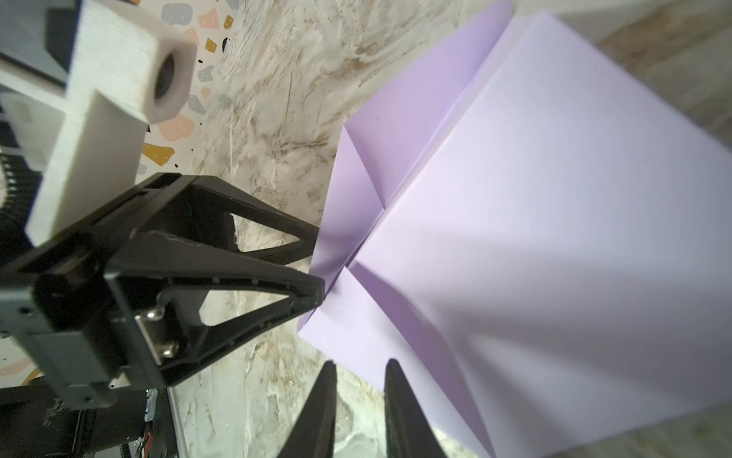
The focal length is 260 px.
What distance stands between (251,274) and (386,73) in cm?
15.1

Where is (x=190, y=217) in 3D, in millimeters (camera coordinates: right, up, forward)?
(-97, 5, 145)

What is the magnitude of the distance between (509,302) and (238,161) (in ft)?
1.113

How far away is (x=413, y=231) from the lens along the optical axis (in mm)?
104

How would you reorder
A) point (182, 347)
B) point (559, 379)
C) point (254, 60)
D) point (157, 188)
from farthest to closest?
point (254, 60) > point (157, 188) > point (182, 347) > point (559, 379)

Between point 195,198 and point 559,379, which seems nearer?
point 559,379

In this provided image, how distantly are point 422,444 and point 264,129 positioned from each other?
0.311 meters

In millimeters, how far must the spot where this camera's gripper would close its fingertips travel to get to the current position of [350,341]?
42

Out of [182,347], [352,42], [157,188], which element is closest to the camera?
[182,347]

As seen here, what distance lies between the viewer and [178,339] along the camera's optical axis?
0.113m

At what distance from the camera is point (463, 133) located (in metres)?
0.089

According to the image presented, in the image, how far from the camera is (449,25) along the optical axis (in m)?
0.150

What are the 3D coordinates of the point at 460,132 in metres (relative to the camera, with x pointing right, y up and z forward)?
(0.035, 0.031, 0.090)

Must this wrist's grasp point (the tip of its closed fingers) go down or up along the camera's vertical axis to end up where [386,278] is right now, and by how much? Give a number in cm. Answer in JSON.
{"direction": "up", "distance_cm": 2.9}

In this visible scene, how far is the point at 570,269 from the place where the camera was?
0.076 meters

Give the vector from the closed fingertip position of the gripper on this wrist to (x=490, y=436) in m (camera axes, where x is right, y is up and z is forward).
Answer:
(0.049, -0.023, 0.002)

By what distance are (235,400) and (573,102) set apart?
0.961 ft

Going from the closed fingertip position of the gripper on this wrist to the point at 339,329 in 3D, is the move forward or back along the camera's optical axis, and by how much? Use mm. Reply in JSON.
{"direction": "forward", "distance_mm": 46}

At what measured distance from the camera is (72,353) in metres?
0.089

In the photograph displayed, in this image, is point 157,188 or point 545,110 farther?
point 157,188

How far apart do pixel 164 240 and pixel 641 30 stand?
0.632ft

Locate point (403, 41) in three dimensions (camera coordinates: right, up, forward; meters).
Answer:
(0.029, 0.116, 0.172)

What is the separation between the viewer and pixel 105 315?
0.094 m

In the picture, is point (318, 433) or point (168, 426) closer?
point (318, 433)

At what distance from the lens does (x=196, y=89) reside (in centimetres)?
54.0

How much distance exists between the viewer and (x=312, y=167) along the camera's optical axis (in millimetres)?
217

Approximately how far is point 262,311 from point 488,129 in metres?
0.121
